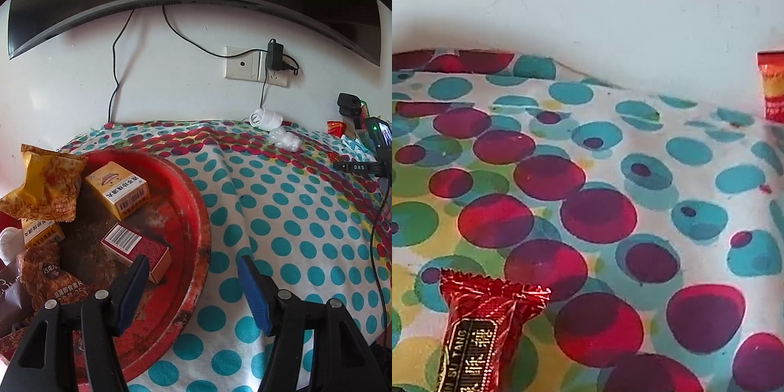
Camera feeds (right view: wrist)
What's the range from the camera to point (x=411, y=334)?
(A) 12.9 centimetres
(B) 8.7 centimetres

(A)

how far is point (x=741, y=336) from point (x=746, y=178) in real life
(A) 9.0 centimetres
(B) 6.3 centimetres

(A)

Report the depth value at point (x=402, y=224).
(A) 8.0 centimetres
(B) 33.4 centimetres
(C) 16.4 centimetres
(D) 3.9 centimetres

(C)

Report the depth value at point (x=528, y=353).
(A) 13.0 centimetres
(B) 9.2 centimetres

(A)

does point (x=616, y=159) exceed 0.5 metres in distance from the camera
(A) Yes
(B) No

(B)

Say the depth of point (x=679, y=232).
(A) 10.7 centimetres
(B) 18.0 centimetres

(B)

